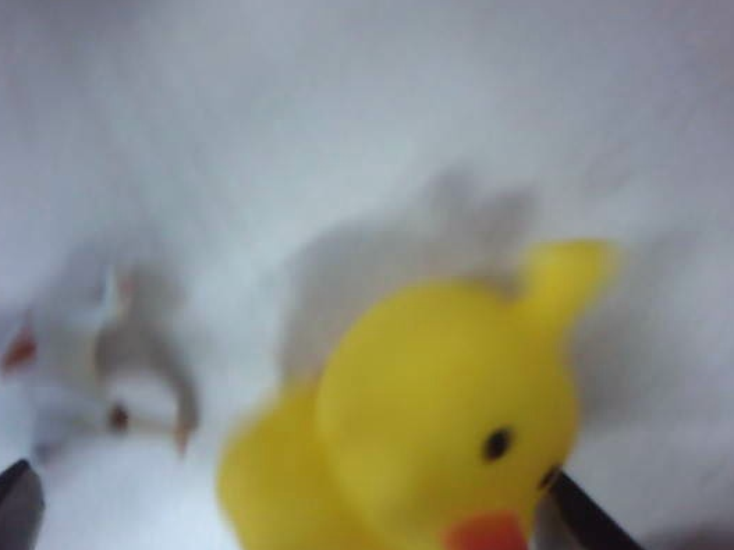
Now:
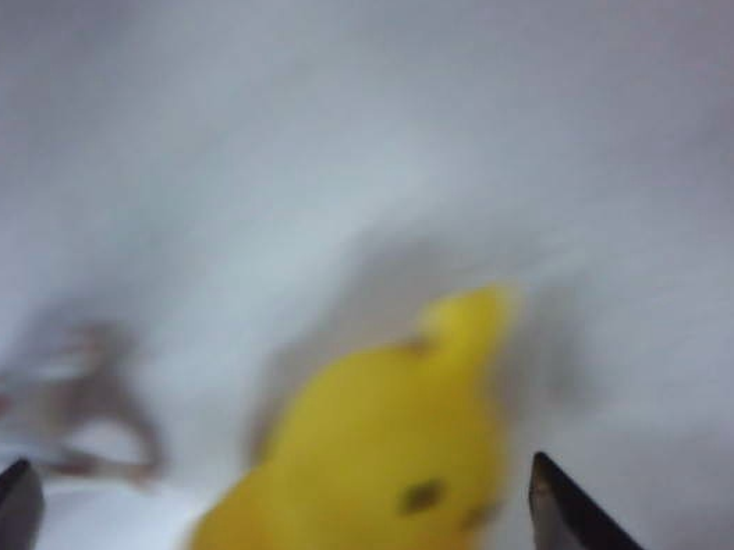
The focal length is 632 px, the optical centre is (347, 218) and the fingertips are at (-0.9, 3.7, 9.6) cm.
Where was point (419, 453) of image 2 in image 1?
[505, 395]
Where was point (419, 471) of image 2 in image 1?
[504, 414]
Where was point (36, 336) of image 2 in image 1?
[69, 275]
